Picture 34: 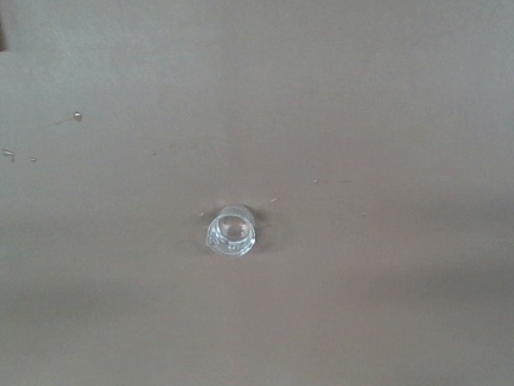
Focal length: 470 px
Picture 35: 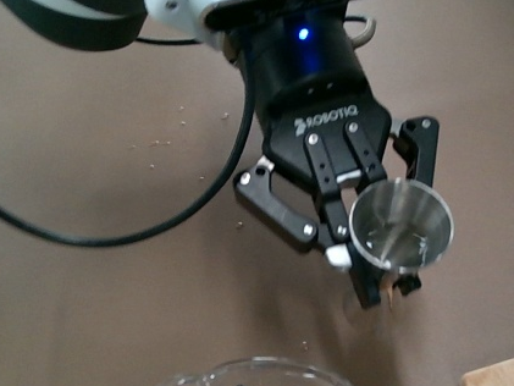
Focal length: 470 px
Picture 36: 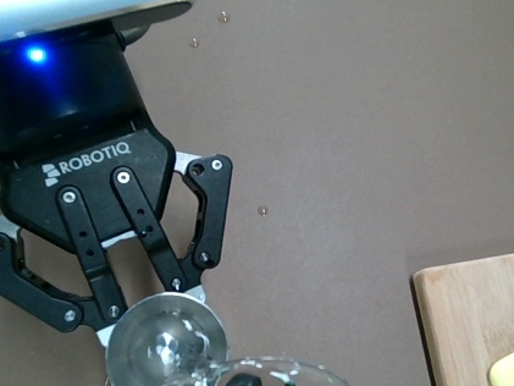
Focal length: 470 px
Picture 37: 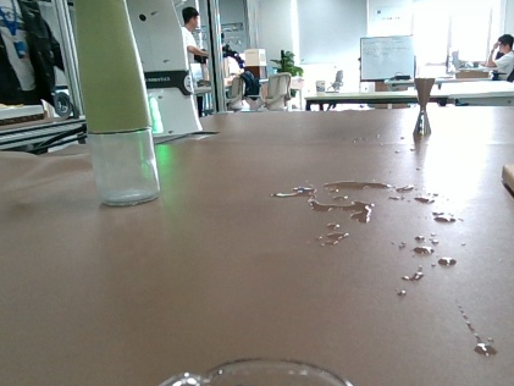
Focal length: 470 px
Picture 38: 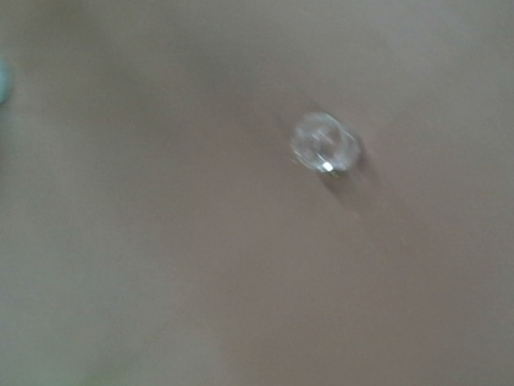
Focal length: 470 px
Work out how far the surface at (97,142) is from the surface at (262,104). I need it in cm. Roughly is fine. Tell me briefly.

The distance is about 23 cm.

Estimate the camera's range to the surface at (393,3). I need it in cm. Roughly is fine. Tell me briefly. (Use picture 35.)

Roughly 65 cm.

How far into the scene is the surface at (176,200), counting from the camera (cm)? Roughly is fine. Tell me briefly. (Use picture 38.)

The surface at (176,200) sits about 56 cm away.

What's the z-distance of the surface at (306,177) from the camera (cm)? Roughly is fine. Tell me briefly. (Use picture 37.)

Close to 64 cm.

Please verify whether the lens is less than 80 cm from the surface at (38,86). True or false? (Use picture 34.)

true

